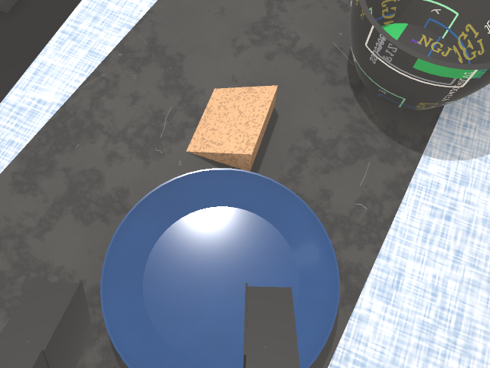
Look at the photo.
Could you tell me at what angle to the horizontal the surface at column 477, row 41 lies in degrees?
69
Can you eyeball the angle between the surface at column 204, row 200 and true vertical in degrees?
61
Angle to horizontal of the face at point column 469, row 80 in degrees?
85
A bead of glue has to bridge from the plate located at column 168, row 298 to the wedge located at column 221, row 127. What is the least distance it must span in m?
0.009
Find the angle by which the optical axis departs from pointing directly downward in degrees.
24
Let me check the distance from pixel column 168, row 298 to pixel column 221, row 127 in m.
0.131
